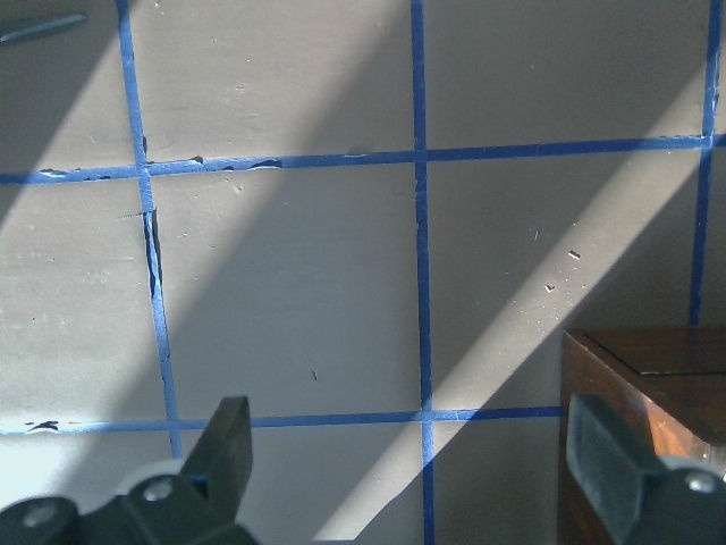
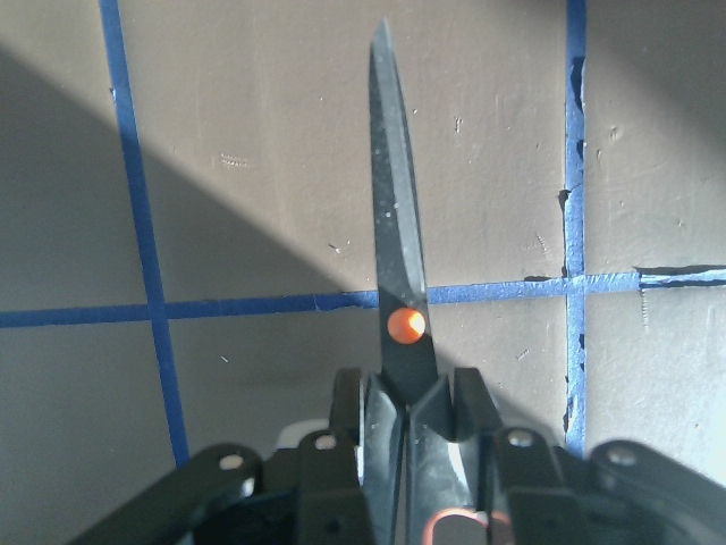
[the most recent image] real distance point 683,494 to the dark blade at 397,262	3.2 inches
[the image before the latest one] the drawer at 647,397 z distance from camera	12.7 inches
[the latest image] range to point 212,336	11.5 inches
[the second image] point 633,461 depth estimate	4.0 inches
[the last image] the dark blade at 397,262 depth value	5.7 inches
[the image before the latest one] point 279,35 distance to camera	16.5 inches
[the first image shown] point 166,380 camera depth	18.4 inches
